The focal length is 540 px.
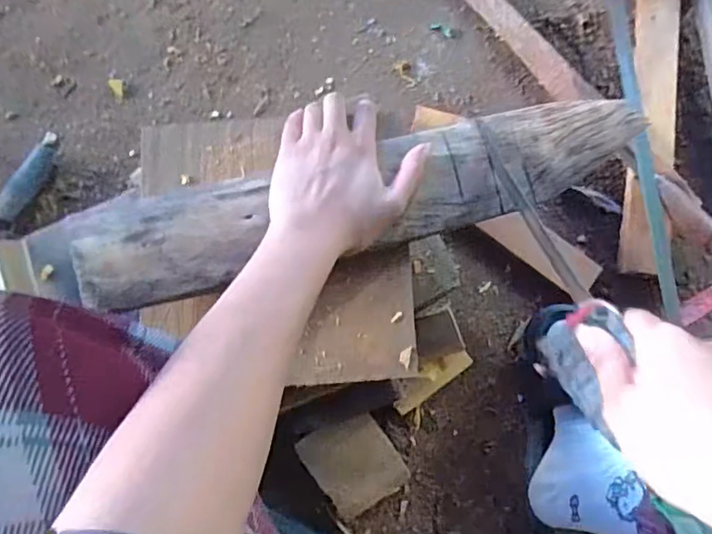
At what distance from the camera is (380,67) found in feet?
2.388

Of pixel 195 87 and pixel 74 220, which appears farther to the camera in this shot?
pixel 195 87

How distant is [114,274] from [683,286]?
650 mm

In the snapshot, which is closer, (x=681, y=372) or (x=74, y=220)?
(x=681, y=372)

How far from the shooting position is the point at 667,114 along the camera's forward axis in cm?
67.8

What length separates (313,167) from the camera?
0.389m

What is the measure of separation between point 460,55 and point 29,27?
59.0cm

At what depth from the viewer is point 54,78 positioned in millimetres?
731

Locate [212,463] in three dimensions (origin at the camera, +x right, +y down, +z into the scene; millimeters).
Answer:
(-56, 77, 213)

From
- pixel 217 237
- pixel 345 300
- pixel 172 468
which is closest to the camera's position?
pixel 172 468

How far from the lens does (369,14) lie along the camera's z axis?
29.16 inches

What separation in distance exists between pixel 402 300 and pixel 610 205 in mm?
385

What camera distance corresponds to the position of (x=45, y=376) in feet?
0.767

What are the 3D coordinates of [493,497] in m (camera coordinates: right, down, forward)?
(0.158, 0.265, 0.625)

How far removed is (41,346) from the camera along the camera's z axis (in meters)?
0.240

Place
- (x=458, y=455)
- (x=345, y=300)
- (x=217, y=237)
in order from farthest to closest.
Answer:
(x=458, y=455)
(x=345, y=300)
(x=217, y=237)

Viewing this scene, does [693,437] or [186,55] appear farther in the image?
[186,55]

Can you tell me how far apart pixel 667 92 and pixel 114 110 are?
2.339ft

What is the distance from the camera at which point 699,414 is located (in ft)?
0.718

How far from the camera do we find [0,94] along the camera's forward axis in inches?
28.61

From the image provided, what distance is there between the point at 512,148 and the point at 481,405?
0.344 m

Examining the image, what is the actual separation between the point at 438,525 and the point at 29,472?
51.5 cm

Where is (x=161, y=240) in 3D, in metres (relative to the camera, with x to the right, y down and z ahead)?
(-0.141, -0.019, 0.393)
